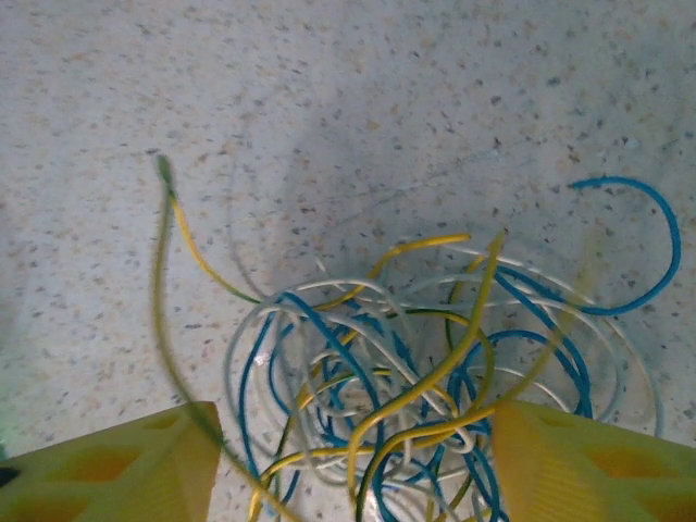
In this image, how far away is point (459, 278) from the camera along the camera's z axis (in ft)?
0.455

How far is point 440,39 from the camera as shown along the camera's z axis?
151 mm

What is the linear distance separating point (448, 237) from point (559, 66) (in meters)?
0.067

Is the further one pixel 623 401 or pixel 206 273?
pixel 206 273

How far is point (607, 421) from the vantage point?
0.401ft

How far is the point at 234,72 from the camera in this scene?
174 mm

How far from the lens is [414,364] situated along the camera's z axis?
0.138 meters

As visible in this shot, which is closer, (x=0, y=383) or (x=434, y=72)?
(x=434, y=72)

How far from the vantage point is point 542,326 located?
0.130 m

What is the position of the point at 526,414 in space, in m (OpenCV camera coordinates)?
(0.034, 0.028, 0.080)

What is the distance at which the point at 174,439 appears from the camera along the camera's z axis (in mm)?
73

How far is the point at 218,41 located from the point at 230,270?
98 millimetres

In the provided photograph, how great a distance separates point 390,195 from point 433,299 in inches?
1.54

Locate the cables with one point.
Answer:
(435,380)

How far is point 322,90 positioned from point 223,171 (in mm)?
50

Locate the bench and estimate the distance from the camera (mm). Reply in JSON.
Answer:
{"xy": [327, 109], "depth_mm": 160}

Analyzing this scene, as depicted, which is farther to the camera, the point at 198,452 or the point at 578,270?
the point at 578,270

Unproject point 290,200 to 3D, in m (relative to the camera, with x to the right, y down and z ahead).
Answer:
(-0.022, -0.024, 0.159)

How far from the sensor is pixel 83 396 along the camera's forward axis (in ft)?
0.568
